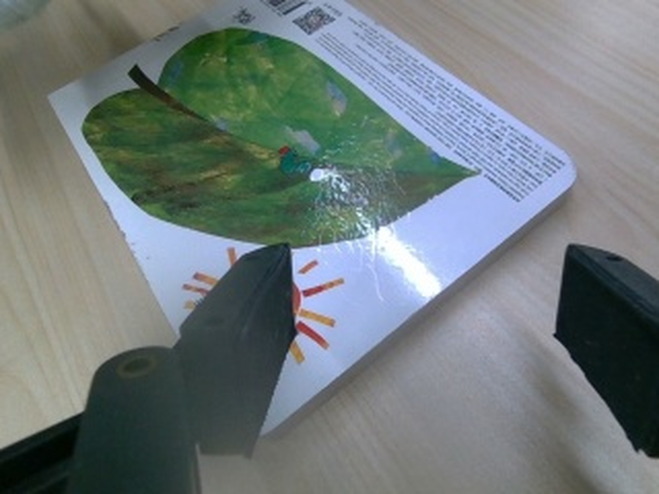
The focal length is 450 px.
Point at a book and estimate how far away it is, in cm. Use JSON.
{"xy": [272, 128], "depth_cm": 16.3}
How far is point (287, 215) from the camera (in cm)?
14.3
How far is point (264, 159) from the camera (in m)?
0.156
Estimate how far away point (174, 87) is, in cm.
18.2
